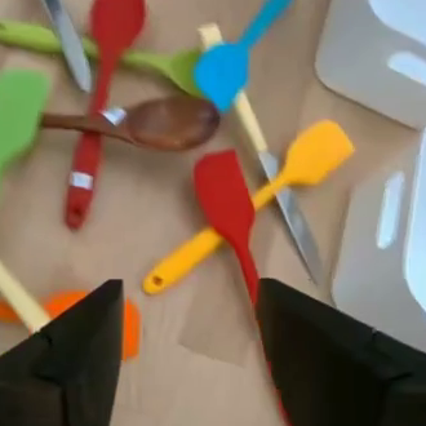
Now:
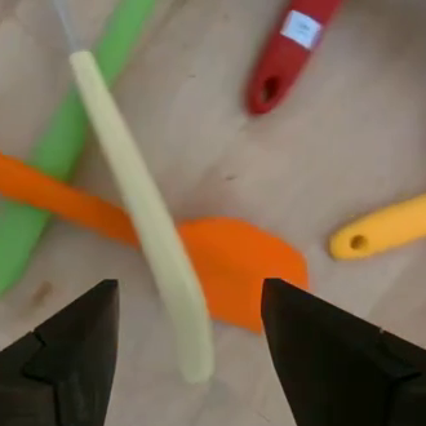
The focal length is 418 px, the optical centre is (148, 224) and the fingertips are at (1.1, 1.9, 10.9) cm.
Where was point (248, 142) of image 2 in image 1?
[75, 246]
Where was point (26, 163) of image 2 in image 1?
out of view
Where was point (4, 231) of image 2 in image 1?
out of view
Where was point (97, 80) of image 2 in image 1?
out of view
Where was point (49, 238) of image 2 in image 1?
out of view
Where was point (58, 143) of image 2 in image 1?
out of view
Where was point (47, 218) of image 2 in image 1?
out of view
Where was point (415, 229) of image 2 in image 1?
[187, 263]
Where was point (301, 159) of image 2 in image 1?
[110, 246]
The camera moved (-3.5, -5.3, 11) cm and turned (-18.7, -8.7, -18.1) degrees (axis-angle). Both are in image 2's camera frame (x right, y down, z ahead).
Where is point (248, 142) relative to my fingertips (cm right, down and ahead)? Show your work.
Same point in image 1: (75, 246)
Lens distortion: small
Without the rotation = (75, 246) rotated by (18.7, 8.7, 18.1) degrees = (156, 95)
Disparity in x = 156 - 248 = -92 px
Pixels from centre = 156 - 148 = 8 px
Depth = (focal length * move right - pixels from centre * move ahead) / disparity = (418 * (-3.5) - 8 * 11) / (-92) = (-1463 - 88) / (-92) = -1551 / (-92) = 16.9 cm
Right of the camera = (x - centre x) * depth / focal length = (248 - 148) * 16.9 / 418 = 4.0 cm
Down from the camera = (y - centre y) * depth / focal length = (142 - 224) * 16.9 / 418 = -3.3 cm
From the fingertips = (right, down, depth) - fingertips = (4.0, -3.3, 16.9) - (1.1, 1.9, 10.9) = (2.9, -5.2, 6.0) cm
Between the fingers? no
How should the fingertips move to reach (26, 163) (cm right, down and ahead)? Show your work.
Same point in image 1: out of view, so can't triangulate
Depth by eye: about 15.4 cm
Right of the camera = (x - centre x) * depth / focal length = (26 - 148) * 15.4 / 418 = -4.5 cm
Down from the camera = (y - centre y) * depth / focal length = (163 - 224) * 15.4 / 418 = -2.2 cm
From the fingertips = (right, down, depth) - fingertips = (-4.5, -2.2, 15.4) - (1.1, 1.9, 10.9) = (-5.6, -4.1, 4.5) cm
Between the fingers? no
